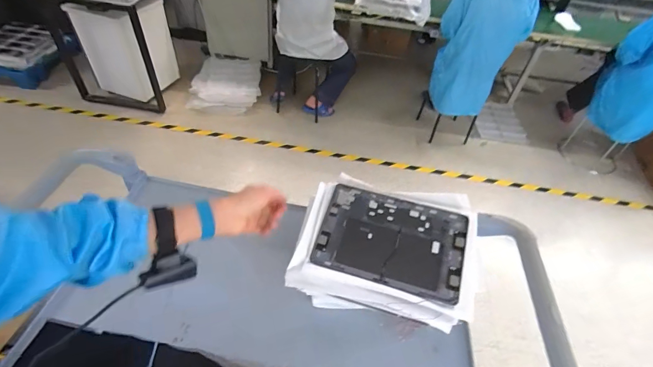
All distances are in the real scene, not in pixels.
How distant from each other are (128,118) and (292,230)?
75.33 inches

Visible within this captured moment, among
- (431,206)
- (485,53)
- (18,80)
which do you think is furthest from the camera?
(18,80)

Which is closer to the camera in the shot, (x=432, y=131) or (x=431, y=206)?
(x=431, y=206)

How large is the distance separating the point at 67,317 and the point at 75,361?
98mm

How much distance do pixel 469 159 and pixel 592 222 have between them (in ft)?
2.478

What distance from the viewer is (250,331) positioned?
0.678m

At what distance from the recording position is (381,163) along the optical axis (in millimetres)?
2167

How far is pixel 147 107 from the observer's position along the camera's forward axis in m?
2.254

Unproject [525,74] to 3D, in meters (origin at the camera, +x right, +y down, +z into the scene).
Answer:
(1.427, -0.784, 2.472)

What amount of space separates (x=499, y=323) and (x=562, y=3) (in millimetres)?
1958

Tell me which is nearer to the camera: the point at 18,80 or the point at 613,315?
the point at 613,315

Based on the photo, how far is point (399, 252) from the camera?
0.611 m

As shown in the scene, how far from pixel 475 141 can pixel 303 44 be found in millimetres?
1325

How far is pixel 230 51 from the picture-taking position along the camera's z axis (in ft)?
8.517

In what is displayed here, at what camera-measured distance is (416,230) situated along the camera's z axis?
24.83 inches

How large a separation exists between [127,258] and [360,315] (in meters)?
0.444

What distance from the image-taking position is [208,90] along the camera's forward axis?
2310 mm

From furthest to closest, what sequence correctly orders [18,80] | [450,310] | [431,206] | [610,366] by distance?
[18,80] > [610,366] > [431,206] > [450,310]

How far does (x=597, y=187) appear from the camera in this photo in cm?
214.4

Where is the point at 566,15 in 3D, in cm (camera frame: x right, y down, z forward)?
(146.6, -102.5, 211.1)

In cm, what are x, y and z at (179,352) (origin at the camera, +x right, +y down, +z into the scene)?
(-26.4, 30.2, 61.8)

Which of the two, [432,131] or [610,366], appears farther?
[432,131]

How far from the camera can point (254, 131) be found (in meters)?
2.227
